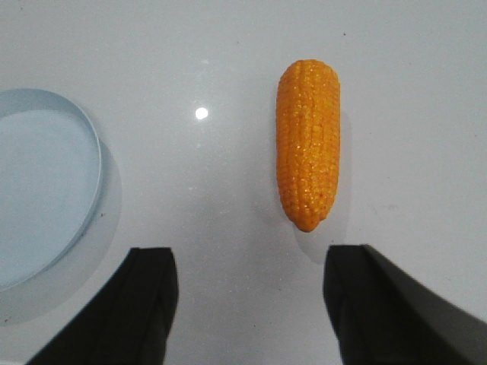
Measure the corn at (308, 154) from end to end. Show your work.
Physical size ≈ 13.0 cm
Endpoints: (308, 60), (308, 231)
Size in pixels = 231 − 60 = 171 px
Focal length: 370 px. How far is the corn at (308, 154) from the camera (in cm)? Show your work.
Distance from the camera = focal length × physical size / size in pixels = 370 × 13.0 / 171 = 28.1 cm
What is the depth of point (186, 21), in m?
0.376
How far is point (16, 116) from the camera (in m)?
0.360
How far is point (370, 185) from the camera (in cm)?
29.2
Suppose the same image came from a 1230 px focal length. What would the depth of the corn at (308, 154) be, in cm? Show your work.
Distance from the camera = focal length × physical size / size in pixels = 1230 × 13.0 / 171 = 93.5 cm
